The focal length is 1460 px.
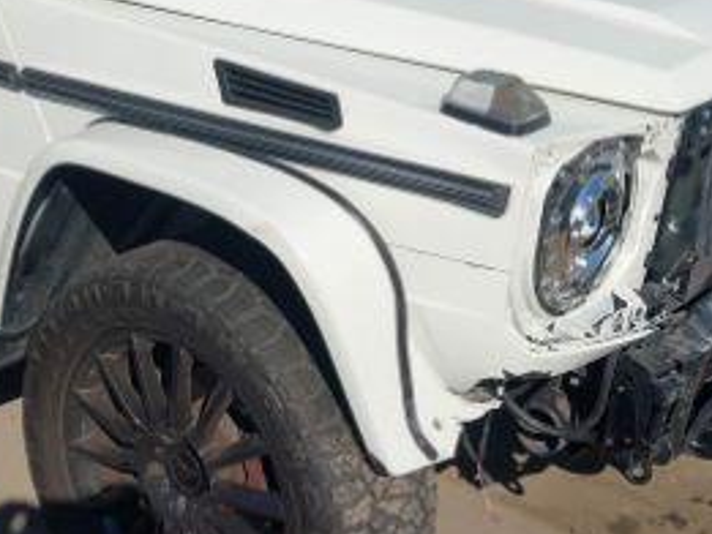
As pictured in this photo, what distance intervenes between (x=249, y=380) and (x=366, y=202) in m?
0.39

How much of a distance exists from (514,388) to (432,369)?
0.51 ft

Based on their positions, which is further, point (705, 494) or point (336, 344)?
point (705, 494)

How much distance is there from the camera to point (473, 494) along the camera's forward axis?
382 centimetres

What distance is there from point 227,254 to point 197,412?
328 mm

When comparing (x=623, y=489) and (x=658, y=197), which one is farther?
(x=623, y=489)

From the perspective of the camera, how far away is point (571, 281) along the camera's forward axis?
8.60 feet

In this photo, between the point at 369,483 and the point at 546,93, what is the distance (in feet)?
2.56

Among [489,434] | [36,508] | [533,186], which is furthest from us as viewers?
[36,508]

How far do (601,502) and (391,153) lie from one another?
1.59 m

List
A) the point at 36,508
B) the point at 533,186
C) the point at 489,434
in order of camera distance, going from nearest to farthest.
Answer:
the point at 533,186, the point at 489,434, the point at 36,508

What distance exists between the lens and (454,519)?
12.2 ft

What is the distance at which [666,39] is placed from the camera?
9.13 ft

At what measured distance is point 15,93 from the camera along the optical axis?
3060 mm

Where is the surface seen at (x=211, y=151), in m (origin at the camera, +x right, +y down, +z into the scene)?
(-0.27, -0.22, 2.74)

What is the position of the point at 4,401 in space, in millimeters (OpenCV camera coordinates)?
(-995, 385, 4102)

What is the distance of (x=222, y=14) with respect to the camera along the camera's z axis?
2781 mm

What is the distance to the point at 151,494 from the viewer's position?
3052 millimetres

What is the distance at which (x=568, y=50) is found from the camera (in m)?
2.64

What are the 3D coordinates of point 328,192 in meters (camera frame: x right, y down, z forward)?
(-0.05, -0.14, 2.64)

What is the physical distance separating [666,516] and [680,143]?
142 cm

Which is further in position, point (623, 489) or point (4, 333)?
point (623, 489)

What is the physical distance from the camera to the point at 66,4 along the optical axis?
2.94 meters
